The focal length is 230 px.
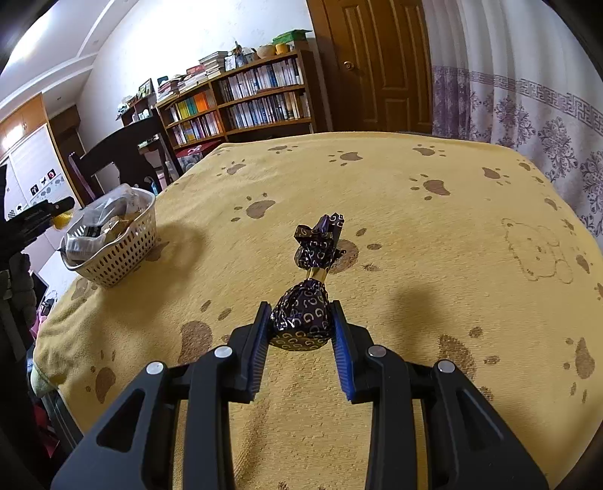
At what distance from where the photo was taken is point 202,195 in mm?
377

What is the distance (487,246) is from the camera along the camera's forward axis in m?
0.184

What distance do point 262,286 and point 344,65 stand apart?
5.743 feet

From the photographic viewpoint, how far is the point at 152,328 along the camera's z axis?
19.2 centimetres

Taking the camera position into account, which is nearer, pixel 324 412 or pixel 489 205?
pixel 324 412

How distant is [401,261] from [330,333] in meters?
0.126

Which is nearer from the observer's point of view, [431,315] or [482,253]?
[431,315]

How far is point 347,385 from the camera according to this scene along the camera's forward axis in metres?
0.069

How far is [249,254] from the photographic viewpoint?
0.808ft

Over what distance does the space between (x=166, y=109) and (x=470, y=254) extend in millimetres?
2694

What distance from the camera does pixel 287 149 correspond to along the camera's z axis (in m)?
0.464

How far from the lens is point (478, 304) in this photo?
0.146m

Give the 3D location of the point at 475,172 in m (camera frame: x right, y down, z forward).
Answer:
(0.291, -0.126, 0.287)

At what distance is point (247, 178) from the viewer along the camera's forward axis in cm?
38.6

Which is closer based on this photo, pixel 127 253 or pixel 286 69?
pixel 127 253

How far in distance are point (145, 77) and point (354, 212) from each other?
3213 mm

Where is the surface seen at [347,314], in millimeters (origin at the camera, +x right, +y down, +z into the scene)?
(37, 51, 173)
